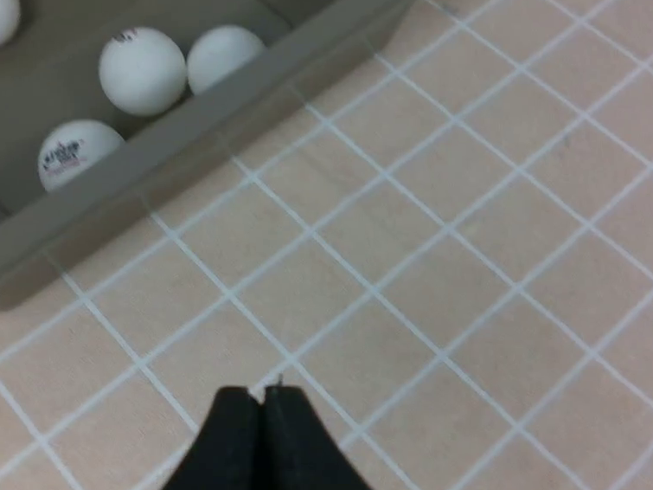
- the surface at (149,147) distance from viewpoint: 10.1 inches
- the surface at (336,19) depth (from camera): 11.4 inches
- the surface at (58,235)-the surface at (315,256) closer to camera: the surface at (58,235)
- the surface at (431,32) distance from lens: 16.4 inches
